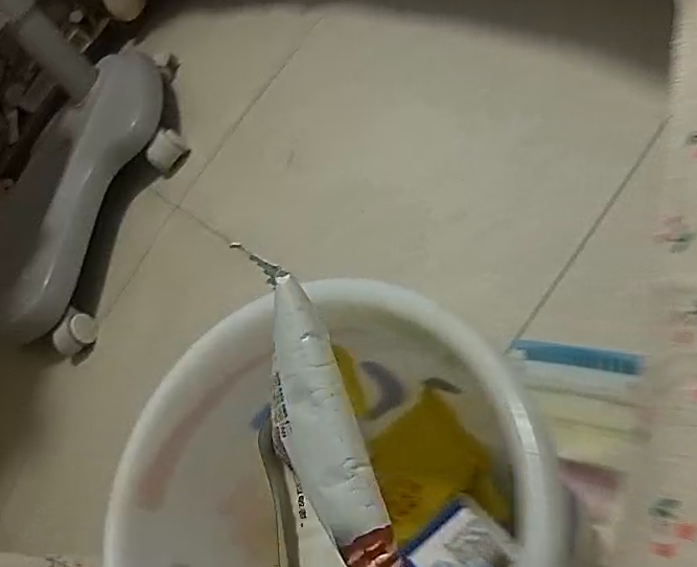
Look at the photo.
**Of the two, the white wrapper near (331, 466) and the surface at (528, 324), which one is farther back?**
The surface at (528, 324)

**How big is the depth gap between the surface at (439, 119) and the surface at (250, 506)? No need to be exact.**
396mm

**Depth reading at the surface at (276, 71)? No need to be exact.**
950mm

